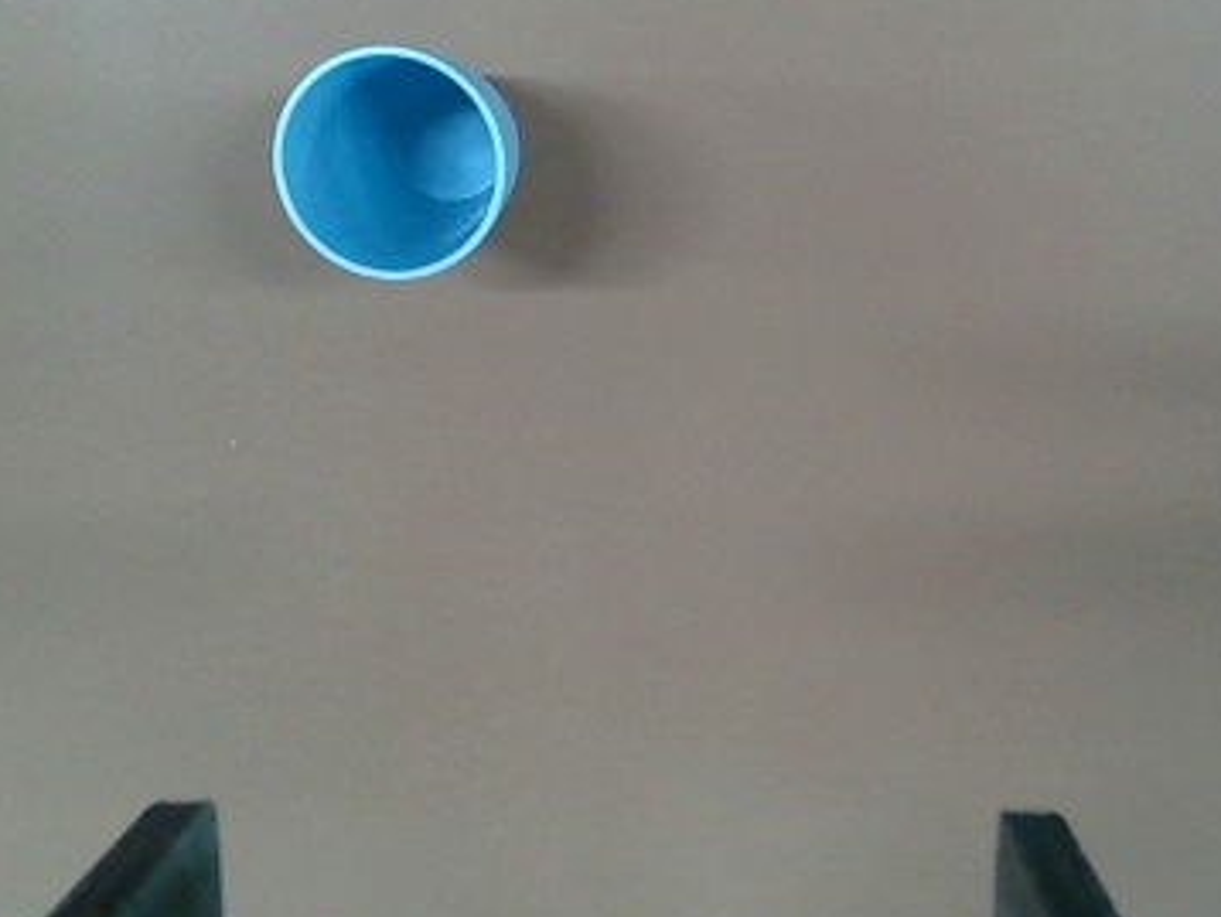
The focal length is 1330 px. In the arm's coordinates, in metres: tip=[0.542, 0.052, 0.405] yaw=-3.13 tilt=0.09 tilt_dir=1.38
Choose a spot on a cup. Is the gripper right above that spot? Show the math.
Cup: at (393, 138)
Where the gripper would land: (689, 306)
Gap right in the image ≈ -0.121 m
Gap up in the image ≈ 0.073 m
Image right, in the arm's axes = (cos(yaw), sin(yaw)) = (cos(-3.13), sin(-3.13)) = (-1.000, -0.012)
Image up, in the arm's axes = (-sin(yaw), cos(yaw)) = (0.012, -1.000)
Move = gap right * image right + gap up * image up = -0.121 * (-1.000, -0.012) + 0.073 * (0.012, -1.000) = (0.122, -0.072) m
Target = tip + move = (0.542, 0.052) + (0.122, -0.072) = (0.664, -0.020) m
Length of the move = sqrt(0.122^2 + (-0.072)^2) = 0.142 m
Lined up (within 0.02 m)? 0.142 >= 0.02, so no
